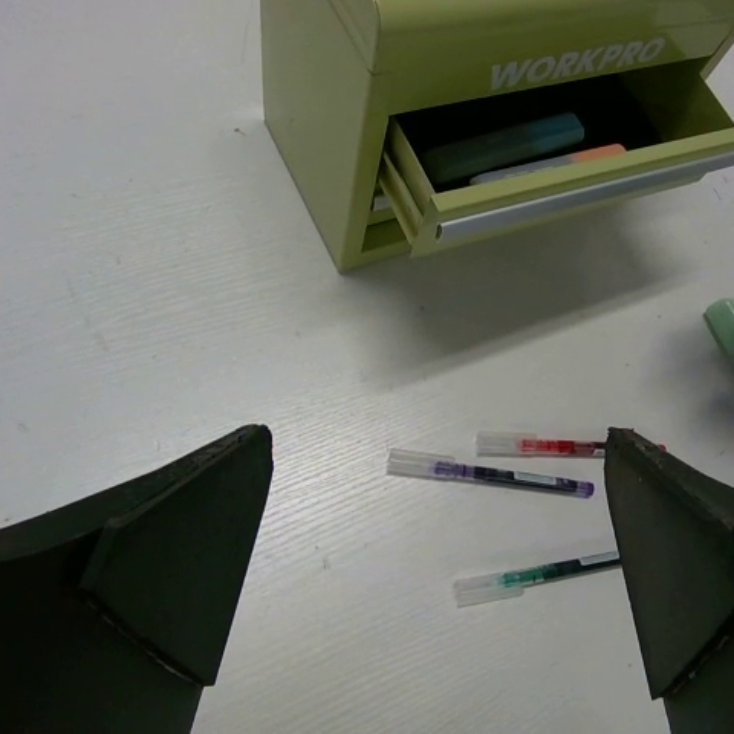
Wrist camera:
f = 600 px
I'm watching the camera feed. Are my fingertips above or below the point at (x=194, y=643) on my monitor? above
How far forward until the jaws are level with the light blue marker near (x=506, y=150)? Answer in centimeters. 27.3
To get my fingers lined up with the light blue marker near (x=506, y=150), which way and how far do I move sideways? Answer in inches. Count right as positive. +1.4
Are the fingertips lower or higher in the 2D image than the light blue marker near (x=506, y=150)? lower
